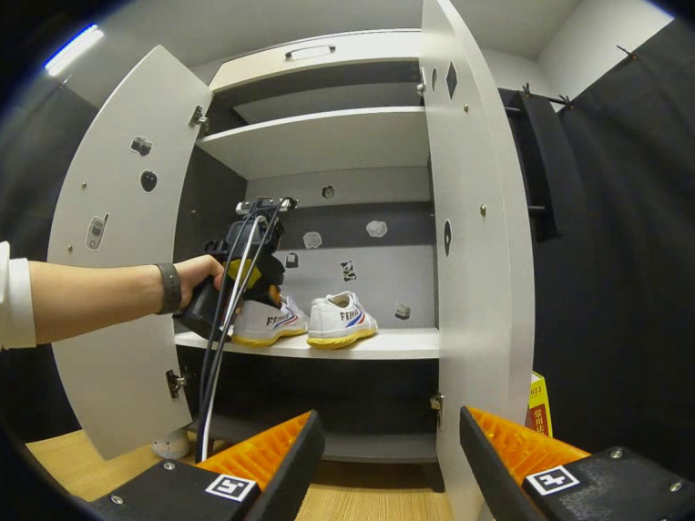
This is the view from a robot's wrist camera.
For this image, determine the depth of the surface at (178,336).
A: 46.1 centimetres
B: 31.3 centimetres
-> A
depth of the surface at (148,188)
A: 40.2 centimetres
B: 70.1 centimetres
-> A
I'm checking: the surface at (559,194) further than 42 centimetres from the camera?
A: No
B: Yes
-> B
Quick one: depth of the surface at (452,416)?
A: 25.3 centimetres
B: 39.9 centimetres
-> A
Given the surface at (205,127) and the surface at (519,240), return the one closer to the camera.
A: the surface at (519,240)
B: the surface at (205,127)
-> A
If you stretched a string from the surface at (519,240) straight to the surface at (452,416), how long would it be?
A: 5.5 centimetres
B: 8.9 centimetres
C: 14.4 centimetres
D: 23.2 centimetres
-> D
